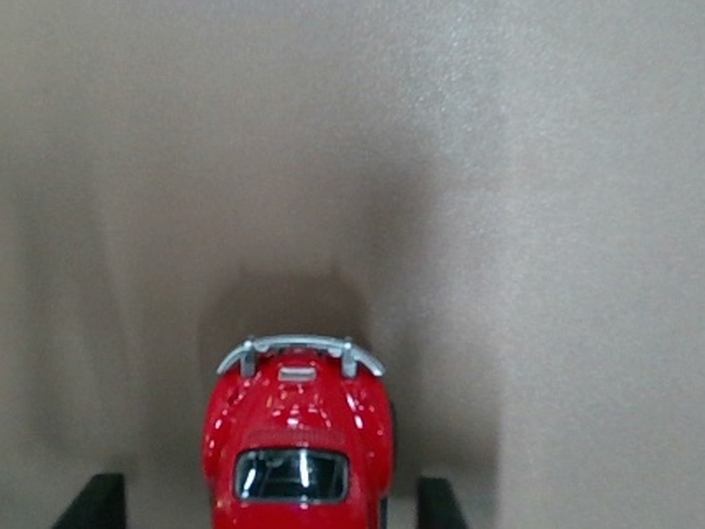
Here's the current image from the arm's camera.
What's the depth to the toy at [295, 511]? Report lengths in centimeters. 12.2 centimeters
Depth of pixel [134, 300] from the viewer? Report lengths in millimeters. 155 millimeters
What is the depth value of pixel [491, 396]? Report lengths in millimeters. 160 millimeters
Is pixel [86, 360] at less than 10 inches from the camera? Yes
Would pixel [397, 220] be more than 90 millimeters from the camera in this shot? Yes
